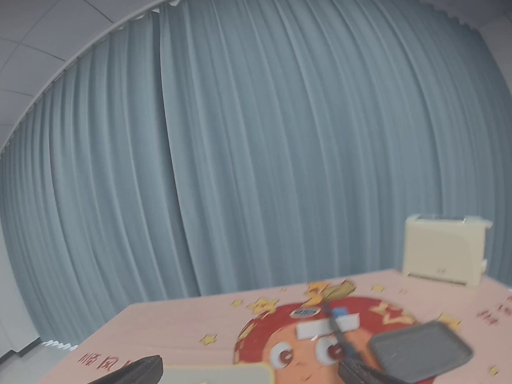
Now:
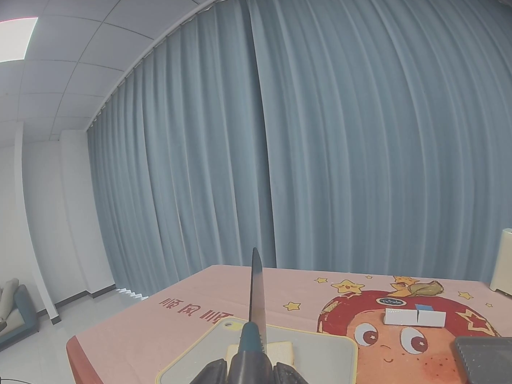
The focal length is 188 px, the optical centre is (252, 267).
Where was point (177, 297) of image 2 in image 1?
[94, 350]
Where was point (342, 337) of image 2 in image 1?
[257, 363]
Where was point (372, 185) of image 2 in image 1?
[279, 198]
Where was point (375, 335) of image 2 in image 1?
[290, 354]
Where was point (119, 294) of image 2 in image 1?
[46, 347]
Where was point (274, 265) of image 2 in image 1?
[196, 290]
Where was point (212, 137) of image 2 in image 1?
[119, 165]
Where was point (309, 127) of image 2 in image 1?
[214, 148]
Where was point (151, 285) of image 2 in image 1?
[77, 332]
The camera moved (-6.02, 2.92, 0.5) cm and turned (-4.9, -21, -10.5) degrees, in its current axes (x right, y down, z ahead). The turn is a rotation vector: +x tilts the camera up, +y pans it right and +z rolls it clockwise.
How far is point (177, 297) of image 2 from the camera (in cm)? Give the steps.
In image 1: (94, 350)
Lens distortion: too large to triangulate
Depth ≈ 51.3 cm
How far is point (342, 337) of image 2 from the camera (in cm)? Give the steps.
In image 1: (257, 363)
Lens distortion: too large to triangulate
Depth ≈ 27.8 cm
